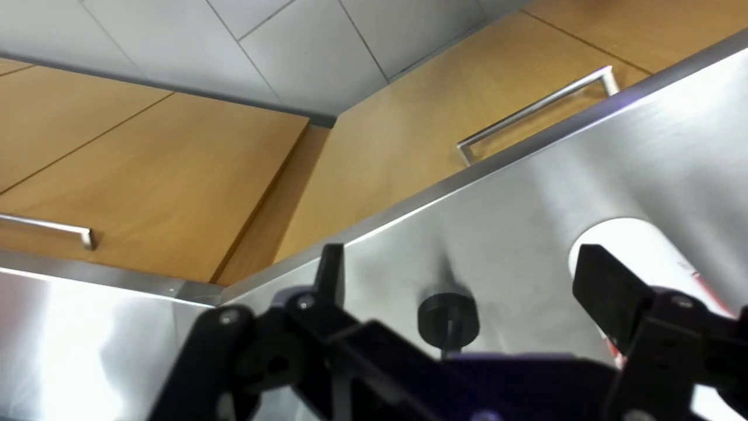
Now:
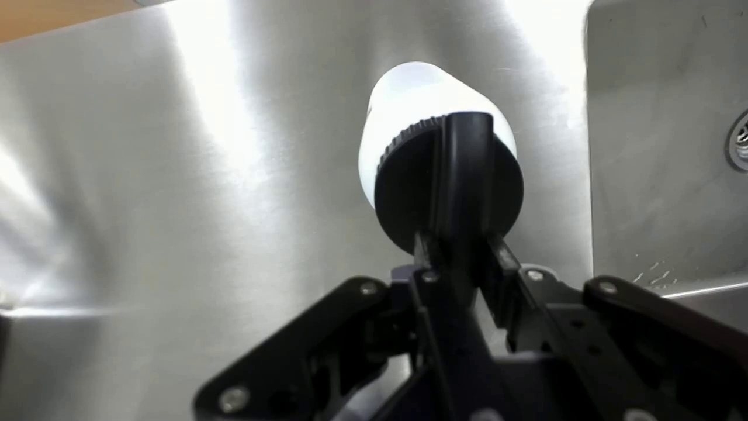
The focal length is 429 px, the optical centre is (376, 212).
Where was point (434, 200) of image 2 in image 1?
moved
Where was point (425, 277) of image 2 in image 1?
on the gripper
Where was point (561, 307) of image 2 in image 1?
on the gripper
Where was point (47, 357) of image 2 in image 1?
out of view
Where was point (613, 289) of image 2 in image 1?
on the gripper
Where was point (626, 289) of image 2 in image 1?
on the gripper
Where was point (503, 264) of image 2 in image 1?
on the gripper
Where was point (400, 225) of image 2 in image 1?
moved
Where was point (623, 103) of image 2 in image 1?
out of view
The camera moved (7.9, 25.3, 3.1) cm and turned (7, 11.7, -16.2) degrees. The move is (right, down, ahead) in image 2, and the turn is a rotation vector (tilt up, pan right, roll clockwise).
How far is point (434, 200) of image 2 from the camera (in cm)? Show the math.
Same point in image 1: it moved, so can't triangulate
Depth by eye: about 17.0 cm
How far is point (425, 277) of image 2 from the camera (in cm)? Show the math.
Same point in image 1: it moves with the camera, so can't triangulate
Depth by eye: about 12.7 cm
